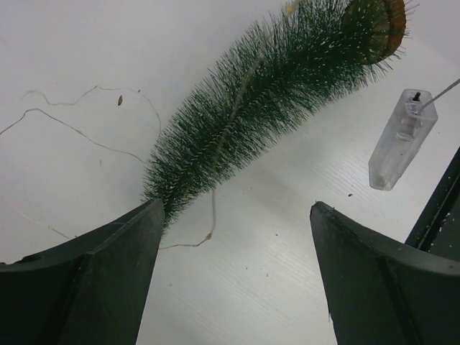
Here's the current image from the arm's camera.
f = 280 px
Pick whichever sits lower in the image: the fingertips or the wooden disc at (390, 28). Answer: The fingertips
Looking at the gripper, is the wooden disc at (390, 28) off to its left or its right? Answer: Right
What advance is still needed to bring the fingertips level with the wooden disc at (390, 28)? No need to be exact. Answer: About 25 centimetres
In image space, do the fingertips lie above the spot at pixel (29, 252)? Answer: Yes
